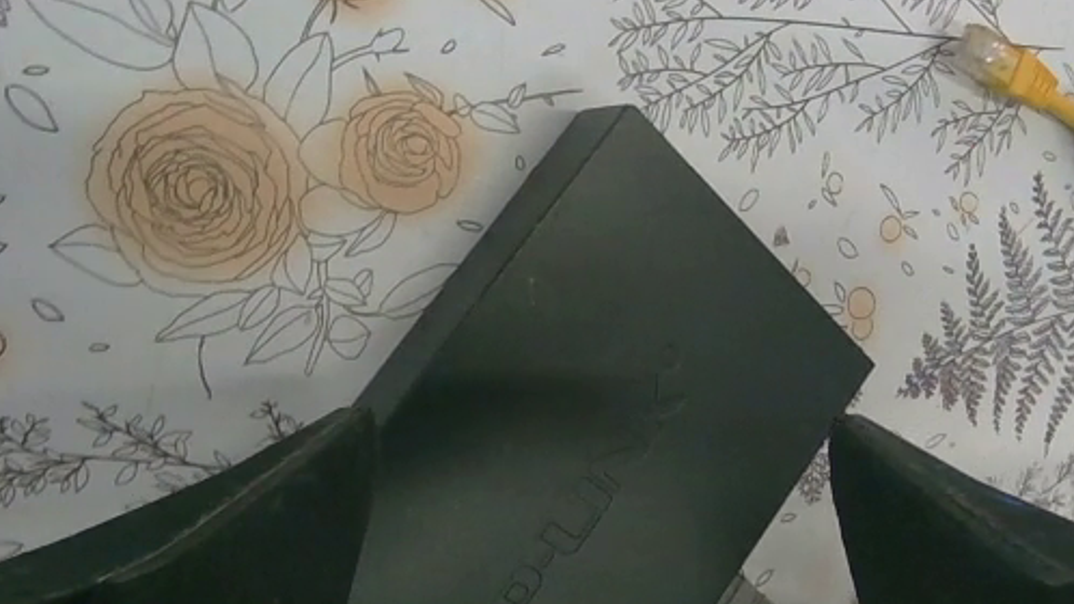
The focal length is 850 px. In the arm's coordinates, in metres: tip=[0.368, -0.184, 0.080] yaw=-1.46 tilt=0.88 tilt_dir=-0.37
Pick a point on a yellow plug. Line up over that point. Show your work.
Yellow plug: pixel (997, 63)
Going straight down, the gripper lands at: (524, 396)
Error right in the image ≈ 0.167 m
Error up in the image ≈ 0.086 m
Image right, in the arm's axes = (cos(yaw), sin(yaw)) = (cos(-1.46), sin(-1.46)) = (0.111, -0.994)
Image up, in the arm's axes = (-sin(yaw), cos(yaw)) = (0.994, 0.111)
Move = error right × image right + error up × image up = 0.167 × (0.111, -0.994) + 0.086 × (0.994, 0.111) = (0.104, -0.156) m
Target = tip + move = (0.368, -0.184) + (0.104, -0.156) = (0.472, -0.340) m
Distance to move = √(0.104² + (-0.156)²) = 0.187 m
Lined up to begin with (within 0.02 m)? 0.187 ≥ 0.02, so no
